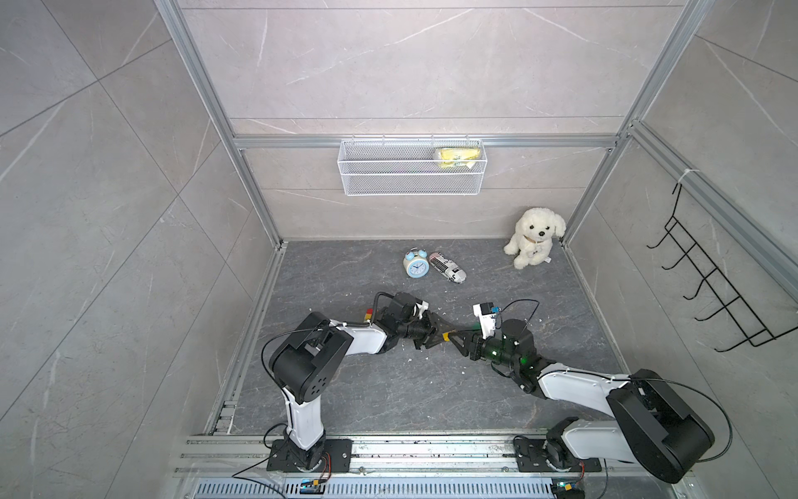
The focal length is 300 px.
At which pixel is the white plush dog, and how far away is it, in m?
(532, 242), 1.061 m
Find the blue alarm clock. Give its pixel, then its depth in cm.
(416, 263), 106.2 cm
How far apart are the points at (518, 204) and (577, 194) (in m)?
0.207
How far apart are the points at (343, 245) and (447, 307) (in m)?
0.489
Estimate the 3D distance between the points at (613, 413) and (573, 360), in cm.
49.9
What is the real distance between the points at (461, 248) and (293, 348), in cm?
82.6
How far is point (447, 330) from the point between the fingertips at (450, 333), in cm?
4.7
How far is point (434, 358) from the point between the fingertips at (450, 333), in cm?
9.9
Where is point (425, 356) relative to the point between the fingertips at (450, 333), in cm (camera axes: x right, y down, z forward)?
-7.0, 7.9, 3.6
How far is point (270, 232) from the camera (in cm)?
120.9
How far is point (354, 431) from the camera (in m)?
0.793
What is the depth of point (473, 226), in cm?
121.9
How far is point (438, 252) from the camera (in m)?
1.155
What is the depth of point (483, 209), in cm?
116.5
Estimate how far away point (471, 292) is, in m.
1.070
